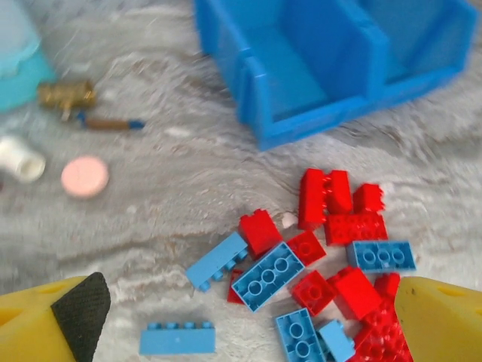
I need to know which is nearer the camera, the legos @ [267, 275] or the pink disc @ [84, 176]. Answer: The legos.
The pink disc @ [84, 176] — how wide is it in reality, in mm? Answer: 49 millimeters.
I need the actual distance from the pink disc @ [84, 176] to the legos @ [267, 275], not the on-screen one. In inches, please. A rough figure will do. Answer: 9 inches.
